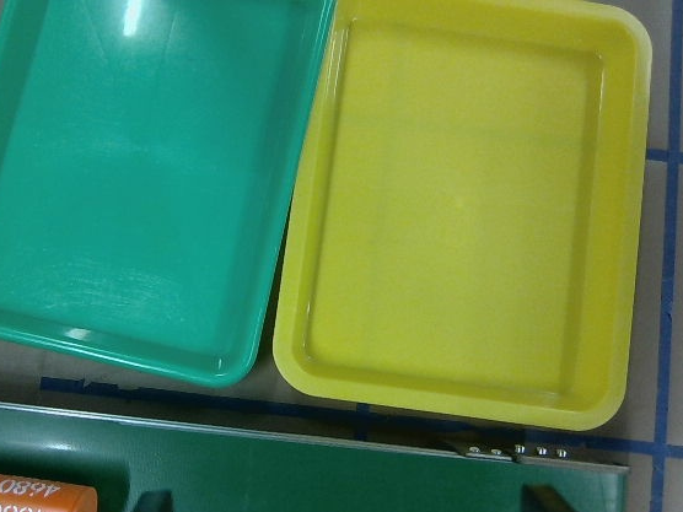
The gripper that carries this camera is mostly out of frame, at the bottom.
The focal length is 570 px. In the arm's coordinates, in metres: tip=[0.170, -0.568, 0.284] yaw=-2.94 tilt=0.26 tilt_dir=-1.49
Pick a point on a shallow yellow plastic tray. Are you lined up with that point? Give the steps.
Shallow yellow plastic tray: at (461, 254)
Where the gripper would land: (308, 426)
Gap right in the image ≈ 0.123 m
Gap up in the image ≈ 0.129 m
Image right, in the arm's axes = (cos(yaw), sin(yaw)) = (cos(-2.94), sin(-2.94)) = (-0.980, -0.200)
Image up, in the arm's axes = (-sin(yaw), cos(yaw)) = (0.200, -0.980)
Move = gap right * image right + gap up * image up = 0.123 * (-0.980, -0.200) + 0.129 * (0.200, -0.980) = (-0.095, -0.151) m
Target = tip + move = (0.170, -0.568) + (-0.095, -0.151) = (0.075, -0.719) m
Distance to move = sqrt((-0.095)^2 + (-0.151)^2) = 0.178 m
Lined up (within 0.02 m)? 0.178 >= 0.02, so no
